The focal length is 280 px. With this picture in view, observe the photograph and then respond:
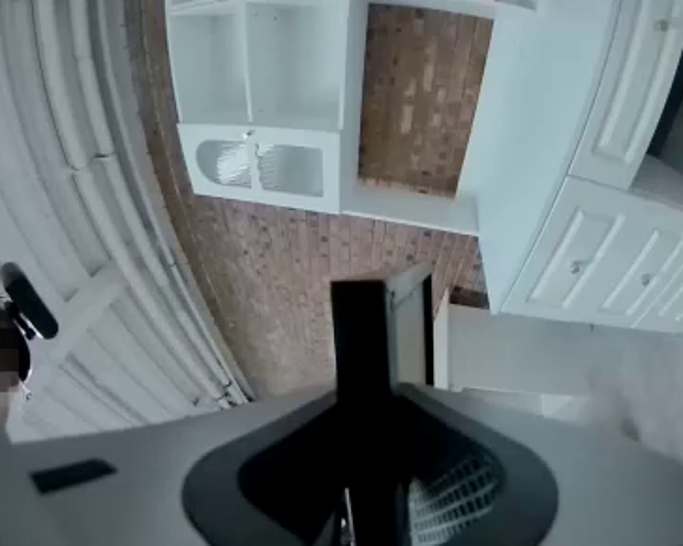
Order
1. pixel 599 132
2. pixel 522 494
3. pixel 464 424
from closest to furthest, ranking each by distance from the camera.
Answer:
pixel 522 494, pixel 464 424, pixel 599 132

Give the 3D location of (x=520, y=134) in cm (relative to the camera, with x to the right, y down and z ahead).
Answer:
(26.5, -20.9, 34.4)

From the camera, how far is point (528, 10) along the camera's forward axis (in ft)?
0.81

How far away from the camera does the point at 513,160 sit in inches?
15.19

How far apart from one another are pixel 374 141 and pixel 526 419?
2.348 feet

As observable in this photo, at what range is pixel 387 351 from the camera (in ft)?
0.28

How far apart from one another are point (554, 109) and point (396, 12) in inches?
17.56

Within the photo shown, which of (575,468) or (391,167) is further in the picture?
(391,167)

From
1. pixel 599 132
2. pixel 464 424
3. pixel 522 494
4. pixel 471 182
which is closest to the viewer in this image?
pixel 522 494

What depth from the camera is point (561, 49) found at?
20.0cm

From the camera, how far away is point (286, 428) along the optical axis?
75 millimetres

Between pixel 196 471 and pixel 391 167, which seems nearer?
pixel 196 471

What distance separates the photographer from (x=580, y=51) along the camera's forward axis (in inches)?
6.69

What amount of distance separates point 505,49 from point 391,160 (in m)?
0.39

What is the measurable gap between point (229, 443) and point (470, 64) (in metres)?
0.72

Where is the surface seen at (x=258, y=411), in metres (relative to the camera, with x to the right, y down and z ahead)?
(-0.026, 0.042, 0.083)

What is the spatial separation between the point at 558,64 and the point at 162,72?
850 mm

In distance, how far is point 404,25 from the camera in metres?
0.47

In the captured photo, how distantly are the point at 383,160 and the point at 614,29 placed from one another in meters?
0.60

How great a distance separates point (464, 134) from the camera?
1.975ft

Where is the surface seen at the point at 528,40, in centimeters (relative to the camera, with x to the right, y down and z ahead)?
(25.1, -32.8, 26.9)

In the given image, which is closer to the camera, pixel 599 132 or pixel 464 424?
pixel 464 424

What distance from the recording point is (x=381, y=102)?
60.1cm
